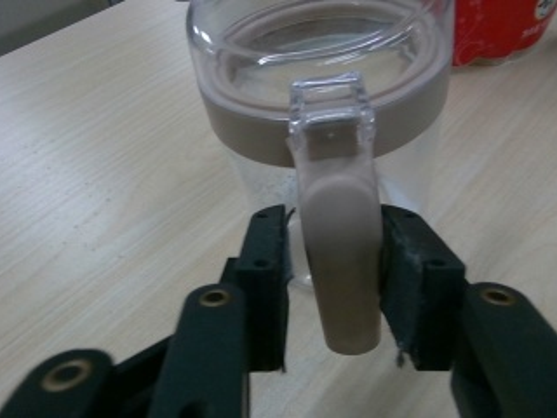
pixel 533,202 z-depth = 17 cm
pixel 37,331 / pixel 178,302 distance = 7 cm
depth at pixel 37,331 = 18 cm
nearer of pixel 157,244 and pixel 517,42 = pixel 157,244
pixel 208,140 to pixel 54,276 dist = 12 cm
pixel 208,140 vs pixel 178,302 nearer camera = pixel 178,302
